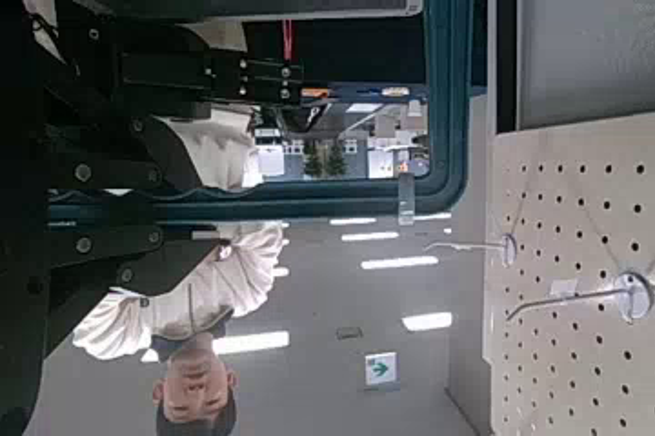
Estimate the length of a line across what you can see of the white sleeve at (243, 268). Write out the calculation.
Physical size ≈ 13.6 cm
Opposite edges: (217, 268), (272, 268)
Apparent size = 272 - 217 = 55 px
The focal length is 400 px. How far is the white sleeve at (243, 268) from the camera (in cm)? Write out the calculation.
Distance = focal length × physical size / apparent size = 400 × 13.6 / 55 = 98.9 cm
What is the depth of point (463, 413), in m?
2.923
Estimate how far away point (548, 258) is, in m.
0.394
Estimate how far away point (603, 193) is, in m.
0.319
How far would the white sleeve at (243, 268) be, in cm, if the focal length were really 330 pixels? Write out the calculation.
Distance = focal length × physical size / apparent size = 330 × 13.6 / 55 = 81.6 cm
